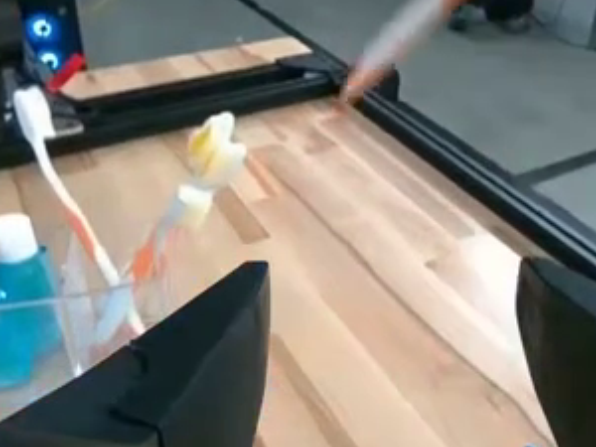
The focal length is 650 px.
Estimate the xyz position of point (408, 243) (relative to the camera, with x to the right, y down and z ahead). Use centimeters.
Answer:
(9.0, 1.5, 52.0)

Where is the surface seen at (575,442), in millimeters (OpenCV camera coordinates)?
(41, 32, 95)

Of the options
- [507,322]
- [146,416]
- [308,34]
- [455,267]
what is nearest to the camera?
[146,416]

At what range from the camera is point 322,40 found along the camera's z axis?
3158mm

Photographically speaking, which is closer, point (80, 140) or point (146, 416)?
point (146, 416)

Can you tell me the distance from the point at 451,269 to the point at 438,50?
282.9cm

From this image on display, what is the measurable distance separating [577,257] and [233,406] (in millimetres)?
459

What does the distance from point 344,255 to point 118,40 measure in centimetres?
289.9

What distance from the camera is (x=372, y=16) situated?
3445mm

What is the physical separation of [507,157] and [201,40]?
5.318ft

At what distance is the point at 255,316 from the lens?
0.092 meters

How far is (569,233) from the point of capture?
1.656 ft

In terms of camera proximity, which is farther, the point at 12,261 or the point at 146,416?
the point at 12,261

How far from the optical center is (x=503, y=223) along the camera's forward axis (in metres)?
0.539

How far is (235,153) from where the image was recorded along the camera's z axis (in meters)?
0.331

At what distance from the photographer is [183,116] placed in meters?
0.665

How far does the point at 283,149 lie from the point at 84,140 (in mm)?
189

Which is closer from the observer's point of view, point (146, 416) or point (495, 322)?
point (146, 416)

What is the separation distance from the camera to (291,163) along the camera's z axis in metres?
0.615

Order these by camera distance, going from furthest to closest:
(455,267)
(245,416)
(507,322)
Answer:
(455,267), (507,322), (245,416)

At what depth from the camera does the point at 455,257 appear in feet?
1.658

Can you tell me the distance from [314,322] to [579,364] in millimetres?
363

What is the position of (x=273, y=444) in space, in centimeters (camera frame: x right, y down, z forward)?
(-1.3, 12.3, 37.3)
